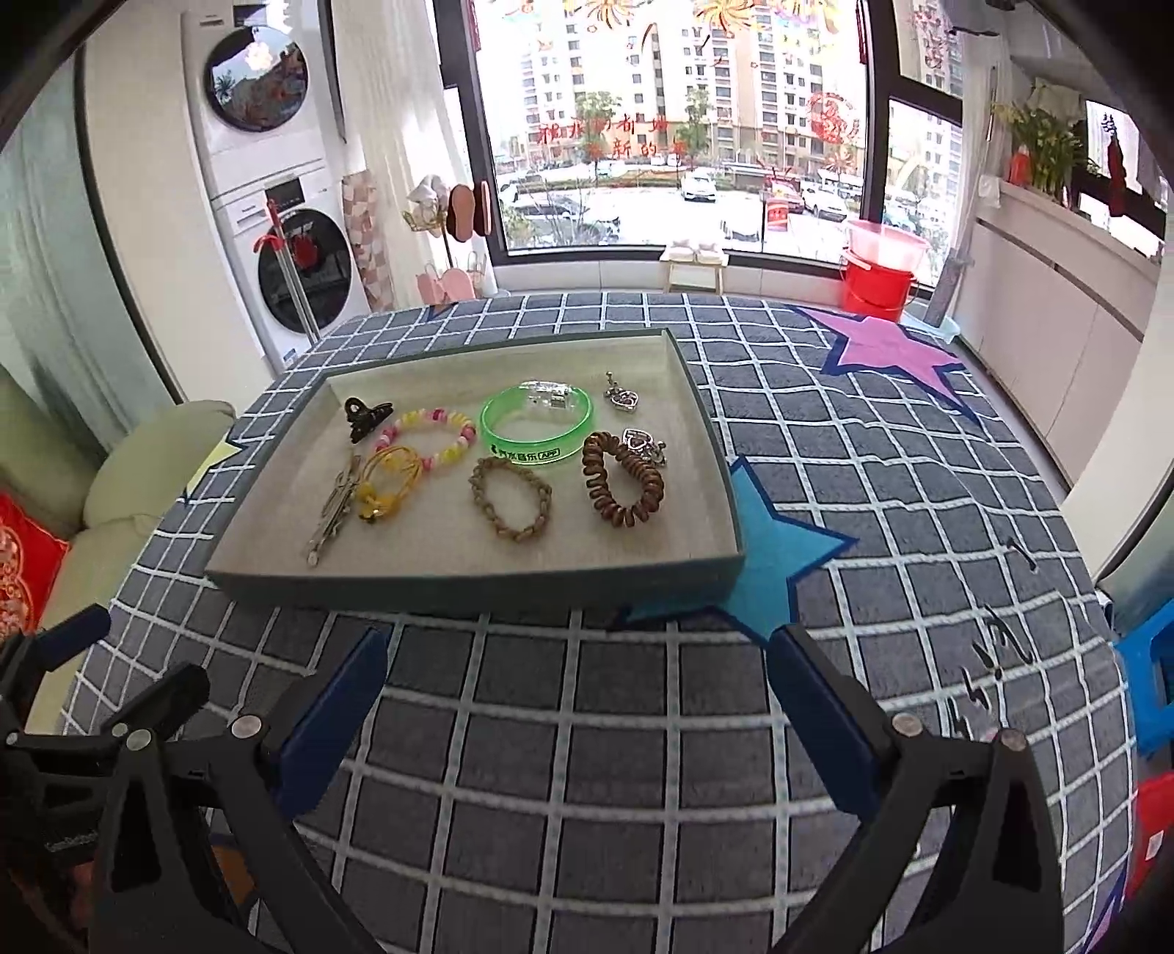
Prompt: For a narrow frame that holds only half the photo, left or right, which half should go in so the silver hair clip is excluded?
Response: right

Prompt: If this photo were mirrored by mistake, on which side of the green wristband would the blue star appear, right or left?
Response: left

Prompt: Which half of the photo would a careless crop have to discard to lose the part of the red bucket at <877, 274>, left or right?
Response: right

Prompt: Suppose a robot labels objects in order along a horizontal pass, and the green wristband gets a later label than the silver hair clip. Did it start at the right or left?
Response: left

